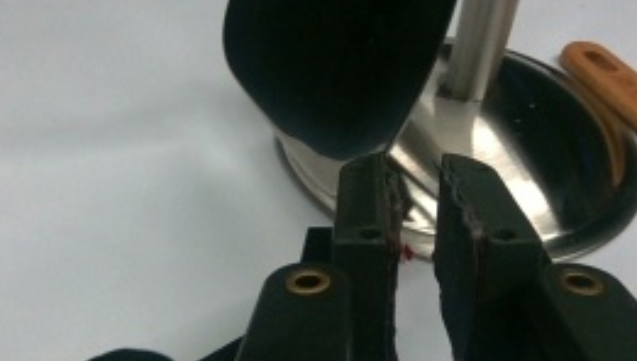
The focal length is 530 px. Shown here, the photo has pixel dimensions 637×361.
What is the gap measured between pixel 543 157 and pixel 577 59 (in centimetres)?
8.3

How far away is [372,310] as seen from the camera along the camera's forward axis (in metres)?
0.079

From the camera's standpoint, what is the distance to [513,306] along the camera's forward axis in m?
0.076

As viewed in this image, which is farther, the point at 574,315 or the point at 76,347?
the point at 76,347

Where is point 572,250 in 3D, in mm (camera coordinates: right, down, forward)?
(83, 23, 166)

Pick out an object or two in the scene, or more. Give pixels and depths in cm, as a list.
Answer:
- black ladle (340, 10): 12.8 cm

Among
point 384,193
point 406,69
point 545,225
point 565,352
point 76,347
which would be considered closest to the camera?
point 565,352

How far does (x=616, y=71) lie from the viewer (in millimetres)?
238

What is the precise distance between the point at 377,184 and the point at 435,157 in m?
0.101

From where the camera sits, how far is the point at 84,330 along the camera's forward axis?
0.487 ft

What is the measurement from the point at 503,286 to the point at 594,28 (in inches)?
10.82

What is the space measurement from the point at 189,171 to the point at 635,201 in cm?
16.2

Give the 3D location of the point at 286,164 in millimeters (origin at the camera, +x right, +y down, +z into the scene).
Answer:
(-11, -6, 199)

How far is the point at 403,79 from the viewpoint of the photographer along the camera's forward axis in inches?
4.83

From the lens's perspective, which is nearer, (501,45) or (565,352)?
(565,352)

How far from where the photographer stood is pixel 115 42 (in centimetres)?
26.2

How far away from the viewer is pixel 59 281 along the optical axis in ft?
0.525

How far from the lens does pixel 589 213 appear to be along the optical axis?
6.98 inches
